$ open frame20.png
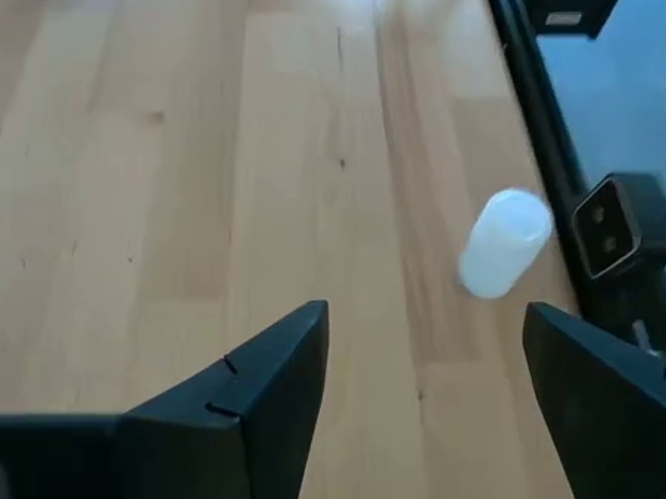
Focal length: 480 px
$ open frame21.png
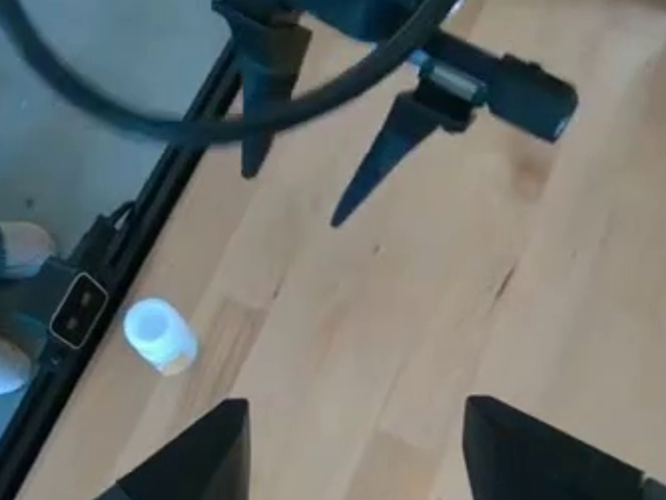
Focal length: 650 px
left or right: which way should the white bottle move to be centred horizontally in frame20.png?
left
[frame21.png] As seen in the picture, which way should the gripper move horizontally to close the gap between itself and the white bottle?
left
